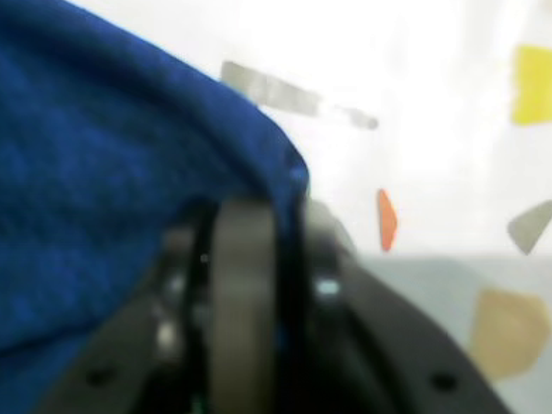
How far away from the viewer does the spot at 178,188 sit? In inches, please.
3.9
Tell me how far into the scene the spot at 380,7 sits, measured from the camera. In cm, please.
10.4
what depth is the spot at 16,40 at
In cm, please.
10.5
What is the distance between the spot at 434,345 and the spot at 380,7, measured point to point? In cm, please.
4.5
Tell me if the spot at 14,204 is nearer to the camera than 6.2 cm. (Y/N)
N.
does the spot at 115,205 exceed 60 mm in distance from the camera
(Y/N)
Y.
